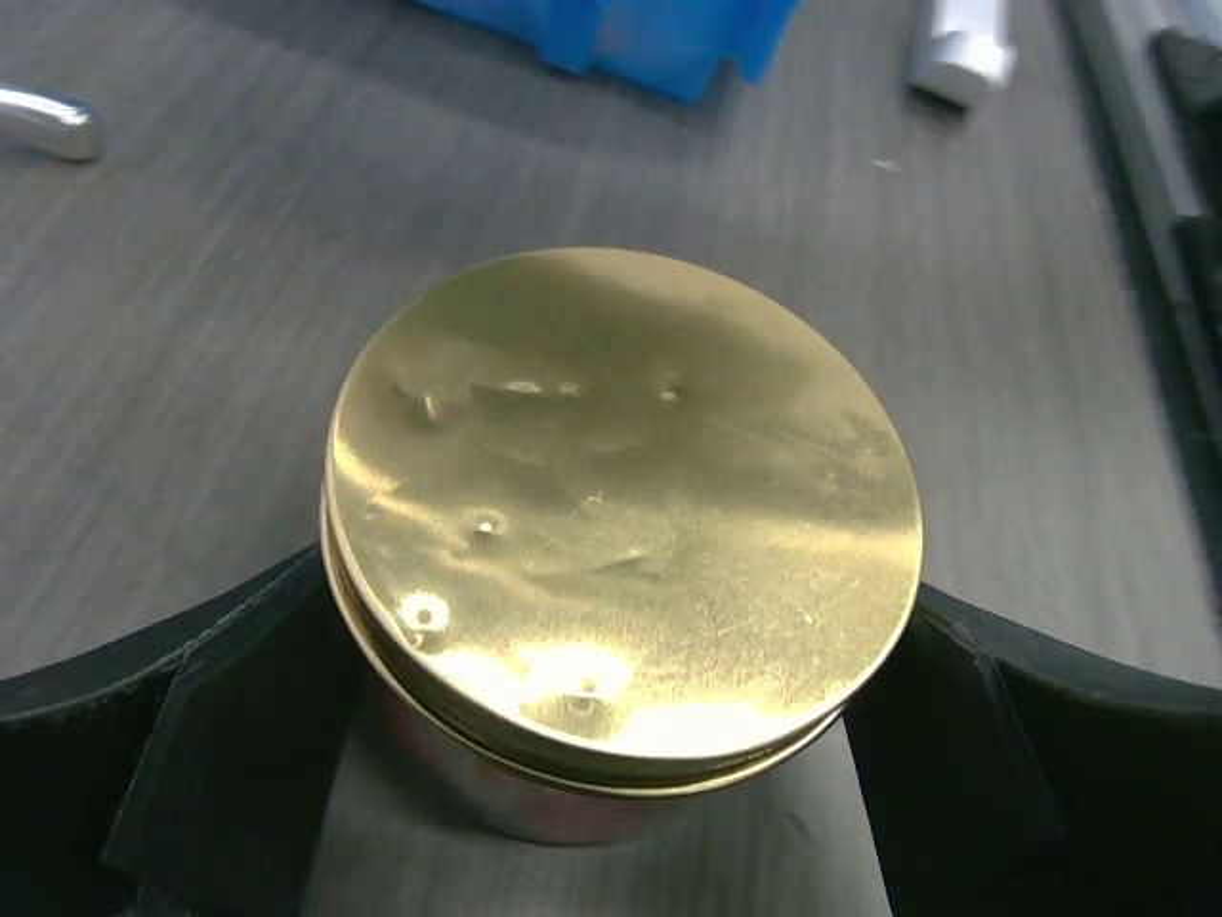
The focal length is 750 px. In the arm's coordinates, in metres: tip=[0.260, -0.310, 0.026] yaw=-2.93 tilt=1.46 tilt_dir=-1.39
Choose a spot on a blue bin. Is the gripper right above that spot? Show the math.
Blue bin: pixel (663, 46)
Going straight down, the gripper lands at: (595, 554)
Gap right in the picture ≈ 0.022 m
Gap up in the picture ≈ 0.187 m
Picture right, in the arm's axes = (cos(yaw), sin(yaw)) = (cos(-2.93), sin(-2.93)) = (-0.978, -0.210)
Picture up, in the arm's axes = (-sin(yaw), cos(yaw)) = (0.210, -0.978)
Move = gap right × picture right + gap up × picture up = 0.022 × (-0.978, -0.210) + 0.187 × (0.210, -0.978) = (0.018, -0.188) m
New position = tip + move = (0.260, -0.310) + (0.018, -0.188) = (0.278, -0.498) m
Distance to move = √(0.018² + (-0.188)²) = 0.189 m
Lined up (within 0.02 m)? 0.189 ≥ 0.02, so no
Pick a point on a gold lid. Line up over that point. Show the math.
Gold lid: pixel (621, 497)
Going straight down, the gripper lands at: (595, 554)
Gap right in the picture ≈ -0.007 m, ignoring height (the point only appears right of the landing spot because of the viewpoint)
Gap up in the picture ≈ -0.018 m, ignoring height (the point only appears above the landing spot because of the viewpoint)
Picture right, in the arm's axes = (cos(yaw), sin(yaw)) = (cos(-2.93), sin(-2.93)) = (-0.978, -0.210)
Picture up, in the arm's axes = (-sin(yaw), cos(yaw)) = (0.210, -0.978)
Move = gap right × picture right + gap up × picture up = -0.007 × (-0.978, -0.210) + (-0.018) × (0.210, -0.978) = (0.003, 0.019) m
New position = tip + move = (0.260, -0.310) + (0.003, 0.019) = (0.263, -0.291) m
Distance to move = √(0.003² + 0.019²) = 0.019 m
Lined up already (within 0.02 m)? 0.019 < 0.02, so yes
